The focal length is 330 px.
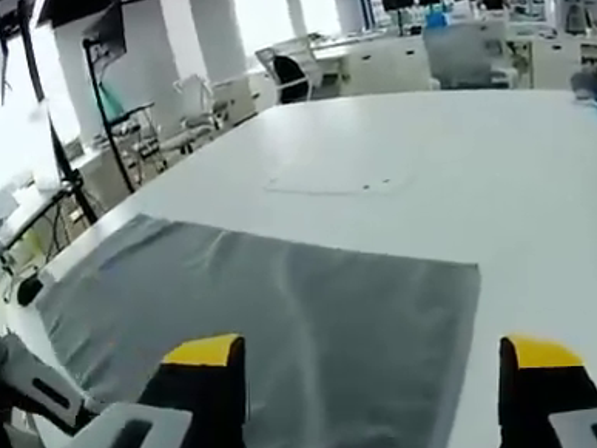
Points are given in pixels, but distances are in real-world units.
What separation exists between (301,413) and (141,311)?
0.905 ft

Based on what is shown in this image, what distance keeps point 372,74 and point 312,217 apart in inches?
99.94

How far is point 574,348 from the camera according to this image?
0.180m

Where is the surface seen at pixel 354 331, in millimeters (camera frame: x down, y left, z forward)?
(99, -48, 287)

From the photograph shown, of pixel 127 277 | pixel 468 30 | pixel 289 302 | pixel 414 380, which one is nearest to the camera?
pixel 414 380

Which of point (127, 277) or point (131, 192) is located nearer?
point (127, 277)

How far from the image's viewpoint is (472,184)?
0.416 metres

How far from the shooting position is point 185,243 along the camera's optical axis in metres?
0.520

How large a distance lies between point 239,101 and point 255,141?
3562 mm

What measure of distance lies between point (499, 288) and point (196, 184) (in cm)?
66.0

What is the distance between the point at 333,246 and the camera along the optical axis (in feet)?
1.321

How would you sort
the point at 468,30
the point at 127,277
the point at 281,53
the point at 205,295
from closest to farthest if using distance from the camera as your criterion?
1. the point at 205,295
2. the point at 127,277
3. the point at 468,30
4. the point at 281,53

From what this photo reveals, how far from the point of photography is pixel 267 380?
0.882 ft

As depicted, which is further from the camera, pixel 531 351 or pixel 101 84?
pixel 101 84

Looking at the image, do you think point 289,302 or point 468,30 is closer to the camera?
point 289,302

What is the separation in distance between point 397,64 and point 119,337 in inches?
105.35

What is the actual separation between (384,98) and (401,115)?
0.217m

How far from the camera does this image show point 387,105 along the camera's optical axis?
0.852 metres

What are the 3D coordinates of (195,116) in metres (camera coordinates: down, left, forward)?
(-1.090, 1.126, 3.208)

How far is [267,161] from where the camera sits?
0.730 meters

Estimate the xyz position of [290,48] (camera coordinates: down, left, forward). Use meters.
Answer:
(-1.557, 0.123, 2.644)

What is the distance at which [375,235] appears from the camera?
15.53 inches

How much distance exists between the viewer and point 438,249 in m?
0.337
